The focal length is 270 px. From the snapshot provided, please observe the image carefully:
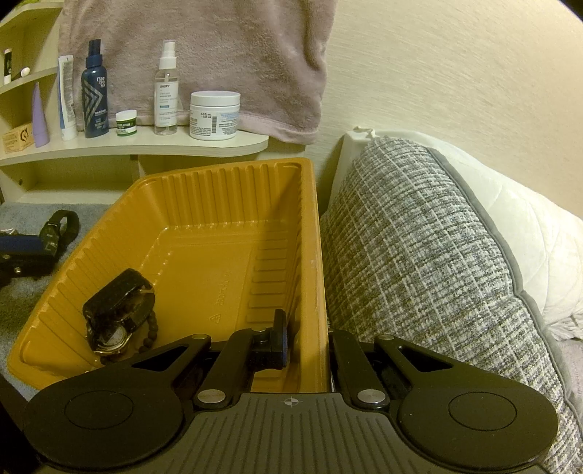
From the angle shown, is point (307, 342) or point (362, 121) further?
point (362, 121)

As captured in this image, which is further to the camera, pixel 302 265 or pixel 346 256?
pixel 346 256

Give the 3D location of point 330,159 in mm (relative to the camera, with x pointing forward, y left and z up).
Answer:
(429, -64, 154)

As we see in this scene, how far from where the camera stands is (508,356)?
0.117m

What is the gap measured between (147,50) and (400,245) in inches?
15.41

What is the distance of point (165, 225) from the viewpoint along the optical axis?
305 millimetres

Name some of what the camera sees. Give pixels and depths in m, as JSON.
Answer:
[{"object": "black wristwatch", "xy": [116, 310], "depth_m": 0.166}]

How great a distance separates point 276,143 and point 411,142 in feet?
0.639

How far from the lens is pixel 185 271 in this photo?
249mm

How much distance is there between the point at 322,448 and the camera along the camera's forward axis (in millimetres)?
39

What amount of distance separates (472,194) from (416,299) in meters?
0.112

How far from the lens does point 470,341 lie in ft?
0.448

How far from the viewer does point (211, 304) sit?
215mm

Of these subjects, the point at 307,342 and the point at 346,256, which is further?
the point at 346,256

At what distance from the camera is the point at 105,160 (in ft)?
1.202

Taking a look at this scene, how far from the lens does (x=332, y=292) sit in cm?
24.8

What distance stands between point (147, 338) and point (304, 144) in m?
0.314

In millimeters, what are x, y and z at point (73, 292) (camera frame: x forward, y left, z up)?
(161, 168, -31)
